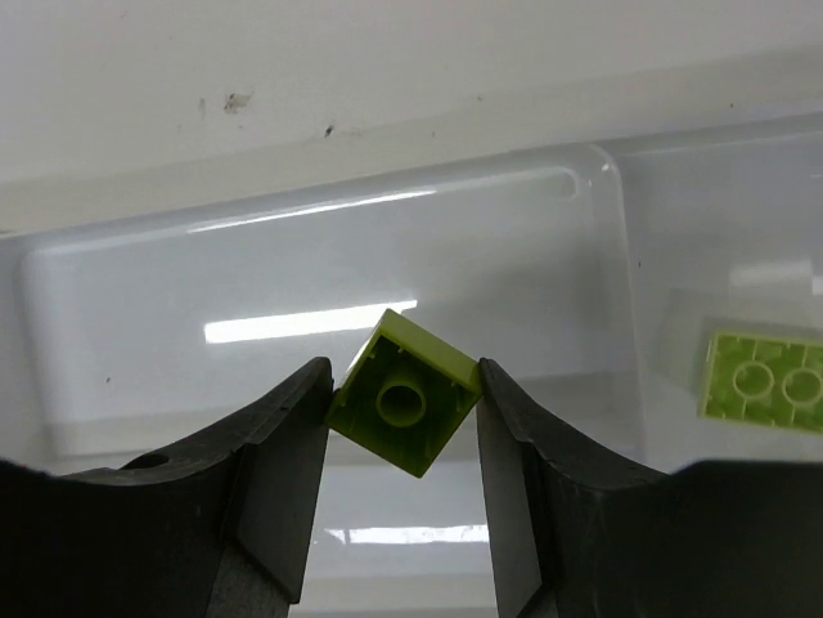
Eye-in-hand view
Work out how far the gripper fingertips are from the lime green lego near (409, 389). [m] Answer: The fingertips are 0.01 m from the lime green lego near (409, 389).
